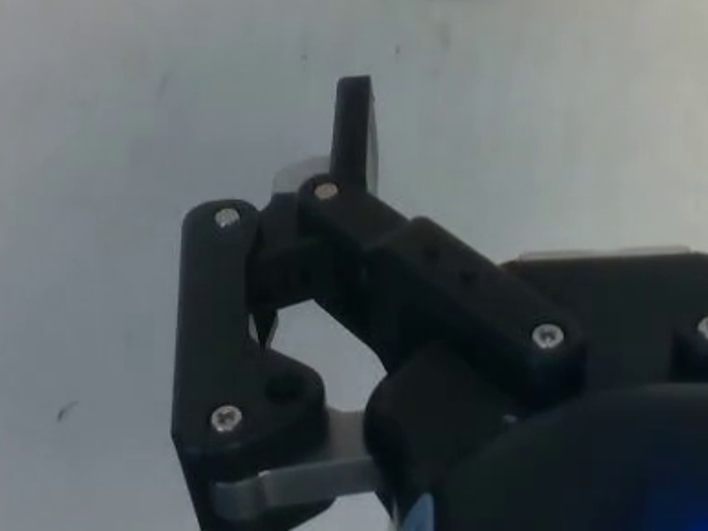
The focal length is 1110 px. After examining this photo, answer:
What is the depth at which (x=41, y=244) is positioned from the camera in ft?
1.461

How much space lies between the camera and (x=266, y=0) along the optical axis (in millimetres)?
378

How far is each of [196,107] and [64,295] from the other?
108mm

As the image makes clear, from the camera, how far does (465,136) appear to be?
0.410 meters

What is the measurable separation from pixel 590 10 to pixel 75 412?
0.285 meters

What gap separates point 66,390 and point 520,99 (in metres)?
0.238

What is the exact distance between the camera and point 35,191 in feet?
1.410

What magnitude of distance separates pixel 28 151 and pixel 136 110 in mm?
45

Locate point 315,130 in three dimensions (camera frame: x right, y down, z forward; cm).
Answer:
(-1.4, -5.0, 41.1)

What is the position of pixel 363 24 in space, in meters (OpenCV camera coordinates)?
(0.003, -0.083, 0.383)

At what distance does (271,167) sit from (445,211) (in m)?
0.069

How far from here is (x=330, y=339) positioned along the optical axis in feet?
1.554

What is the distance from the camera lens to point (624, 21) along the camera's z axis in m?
0.380

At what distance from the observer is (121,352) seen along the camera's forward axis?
482mm

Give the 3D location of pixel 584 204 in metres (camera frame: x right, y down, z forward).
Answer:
(0.090, -0.024, 0.428)

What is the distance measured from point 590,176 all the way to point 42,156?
8.06 inches

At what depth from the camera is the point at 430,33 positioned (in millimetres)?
384

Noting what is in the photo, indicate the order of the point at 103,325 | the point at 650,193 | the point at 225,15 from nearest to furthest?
the point at 225,15, the point at 650,193, the point at 103,325

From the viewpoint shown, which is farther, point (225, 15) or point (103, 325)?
point (103, 325)

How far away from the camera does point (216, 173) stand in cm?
42.3

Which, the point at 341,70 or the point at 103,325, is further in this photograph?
the point at 103,325

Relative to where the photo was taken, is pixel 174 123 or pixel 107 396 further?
pixel 107 396

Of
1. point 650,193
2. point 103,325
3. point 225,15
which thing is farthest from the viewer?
point 103,325
